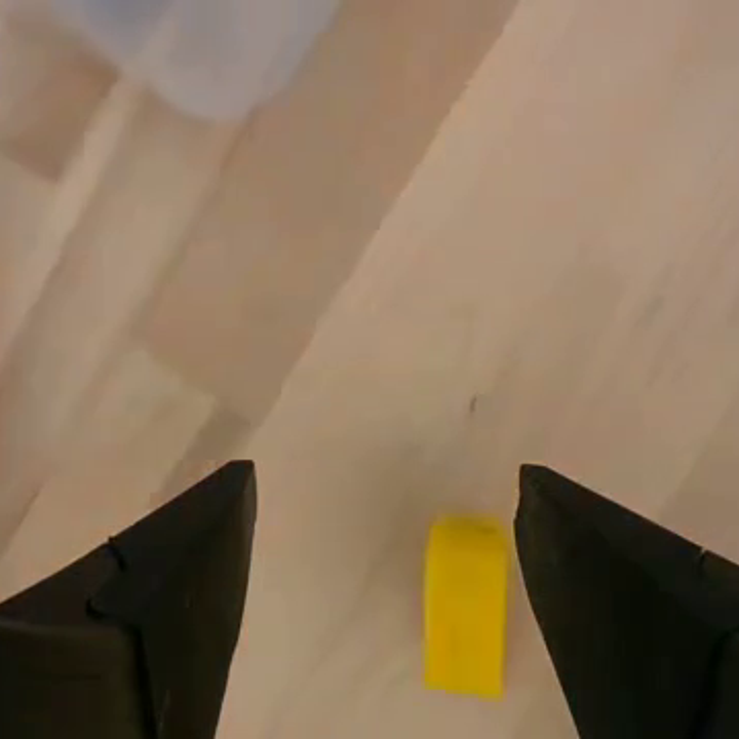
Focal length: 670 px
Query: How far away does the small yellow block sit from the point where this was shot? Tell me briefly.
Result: The z-distance from the camera to the small yellow block is 15.3cm.
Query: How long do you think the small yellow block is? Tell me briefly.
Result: Based on the photo, the length of the small yellow block is estimated at 4.2cm.
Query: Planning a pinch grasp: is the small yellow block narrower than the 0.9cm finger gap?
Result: no
